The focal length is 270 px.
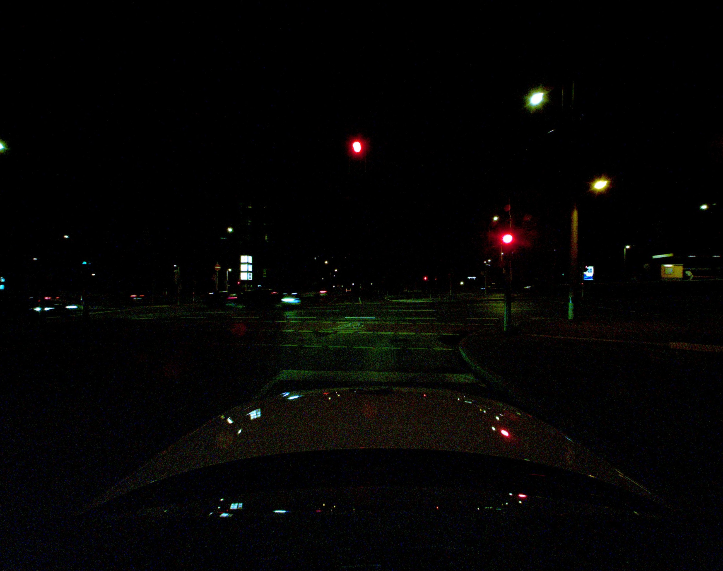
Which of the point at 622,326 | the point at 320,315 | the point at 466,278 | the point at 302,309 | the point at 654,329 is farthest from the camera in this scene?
the point at 466,278

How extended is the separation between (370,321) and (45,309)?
21833 millimetres

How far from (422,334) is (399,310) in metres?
7.94

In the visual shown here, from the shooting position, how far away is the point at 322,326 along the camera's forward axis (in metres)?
10.4

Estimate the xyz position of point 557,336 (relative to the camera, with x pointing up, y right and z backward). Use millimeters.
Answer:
(-1485, 5500, -7781)

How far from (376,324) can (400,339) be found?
9.69ft

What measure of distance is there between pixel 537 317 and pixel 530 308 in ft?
14.3

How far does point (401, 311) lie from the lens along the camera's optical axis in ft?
53.3

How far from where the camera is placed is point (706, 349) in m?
5.60

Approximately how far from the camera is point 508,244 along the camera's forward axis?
8523mm

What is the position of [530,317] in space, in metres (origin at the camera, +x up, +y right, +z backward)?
(-1.61, 7.92, -13.07)

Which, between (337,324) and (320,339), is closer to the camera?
(320,339)

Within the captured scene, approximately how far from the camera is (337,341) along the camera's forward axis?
758 cm

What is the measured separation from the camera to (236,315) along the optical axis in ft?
50.2

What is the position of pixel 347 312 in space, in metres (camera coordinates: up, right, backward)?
(-1.68, -1.12, -15.86)

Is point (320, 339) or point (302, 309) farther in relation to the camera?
point (302, 309)

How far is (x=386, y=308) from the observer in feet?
60.0

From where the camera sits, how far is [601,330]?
8118 millimetres

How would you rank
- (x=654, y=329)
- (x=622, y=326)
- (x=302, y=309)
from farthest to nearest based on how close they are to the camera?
(x=302, y=309)
(x=622, y=326)
(x=654, y=329)

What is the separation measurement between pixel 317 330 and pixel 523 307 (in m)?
14.3

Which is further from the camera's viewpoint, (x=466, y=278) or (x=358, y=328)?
(x=466, y=278)

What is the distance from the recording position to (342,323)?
1145cm

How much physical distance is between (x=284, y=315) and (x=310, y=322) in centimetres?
381
